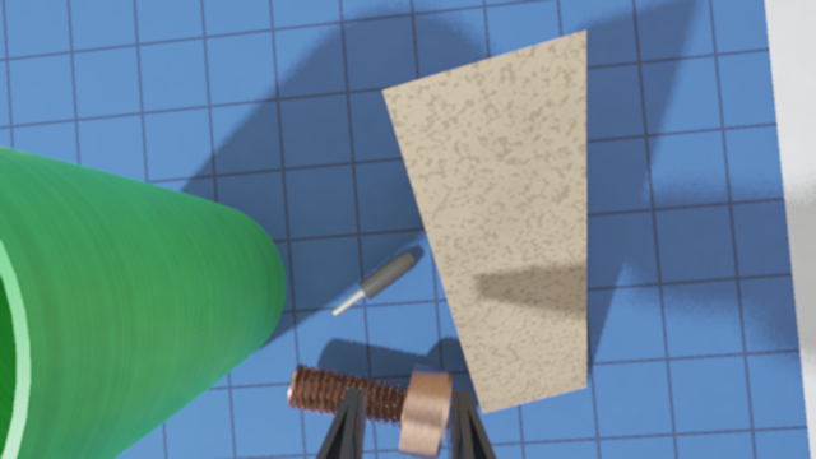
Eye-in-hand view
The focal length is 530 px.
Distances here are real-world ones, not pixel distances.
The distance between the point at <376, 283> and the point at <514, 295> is 0.075 m.
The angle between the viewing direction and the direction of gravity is 4°.
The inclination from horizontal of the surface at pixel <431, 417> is 12°.
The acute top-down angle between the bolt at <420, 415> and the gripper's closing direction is 9°.
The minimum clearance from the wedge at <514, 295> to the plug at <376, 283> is 0.010 m.
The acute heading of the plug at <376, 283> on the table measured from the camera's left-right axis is 36°.
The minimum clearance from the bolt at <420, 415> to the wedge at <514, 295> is 0.008 m.
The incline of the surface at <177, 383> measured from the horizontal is 88°.
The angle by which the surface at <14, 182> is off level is 90°.
